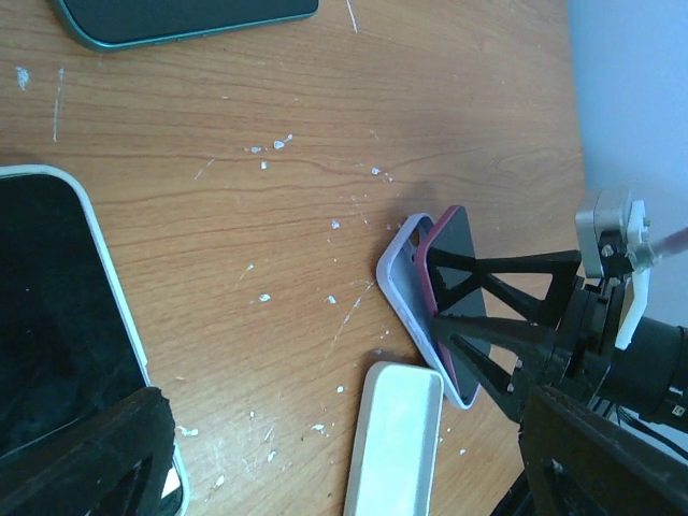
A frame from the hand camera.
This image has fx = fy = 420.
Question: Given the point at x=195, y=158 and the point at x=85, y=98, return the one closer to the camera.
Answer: The point at x=85, y=98.

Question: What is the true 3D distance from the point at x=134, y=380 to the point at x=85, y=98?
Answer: 4.5 inches.

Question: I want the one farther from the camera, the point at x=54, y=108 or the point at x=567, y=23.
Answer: The point at x=567, y=23.

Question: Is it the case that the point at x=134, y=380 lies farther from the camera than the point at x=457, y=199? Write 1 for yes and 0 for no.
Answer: 0

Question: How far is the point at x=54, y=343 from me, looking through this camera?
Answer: 5.8 inches.

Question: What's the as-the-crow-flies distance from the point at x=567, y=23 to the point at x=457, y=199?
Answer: 17.4 inches.

